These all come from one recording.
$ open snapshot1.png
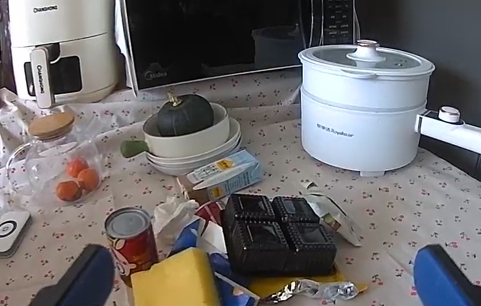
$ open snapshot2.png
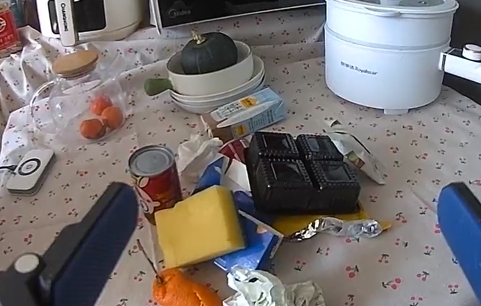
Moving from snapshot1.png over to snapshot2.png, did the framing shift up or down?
down
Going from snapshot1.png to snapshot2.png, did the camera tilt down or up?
down
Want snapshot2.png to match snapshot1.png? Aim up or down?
up
